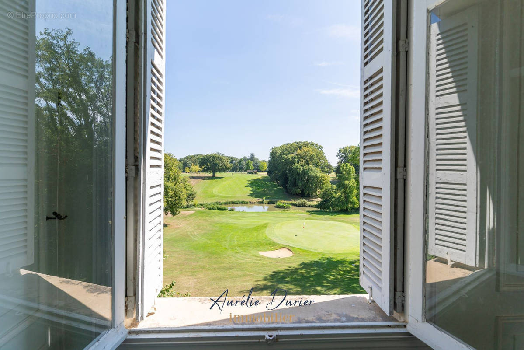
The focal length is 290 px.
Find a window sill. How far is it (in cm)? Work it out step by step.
Location: (263, 315)
Endpoints: (133, 328), (395, 320)
Apparent size = sqrt((395 - 133)^2 + (328 - 320)^2) = 262 px
True size ≈ 110.0 cm
Distance from the camera = focal length * true size / apparent size = 290 * 110.0 / 262 = 121.8 cm
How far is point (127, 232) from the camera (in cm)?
109.8
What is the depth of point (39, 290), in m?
0.84
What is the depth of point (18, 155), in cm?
80.6
